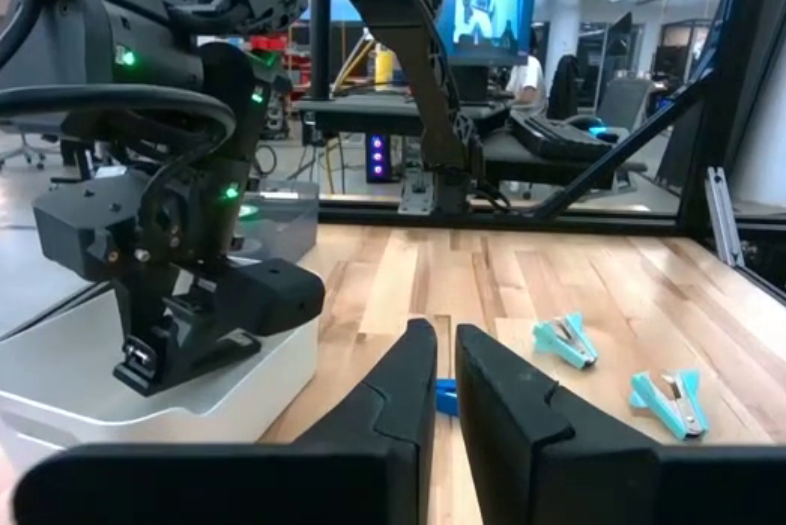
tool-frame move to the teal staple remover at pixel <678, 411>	Right: 19.9 cm, down: 17.8 cm, forward: 20.9 cm
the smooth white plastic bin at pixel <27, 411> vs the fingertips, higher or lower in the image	Lower
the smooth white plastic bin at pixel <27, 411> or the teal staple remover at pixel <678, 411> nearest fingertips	The smooth white plastic bin
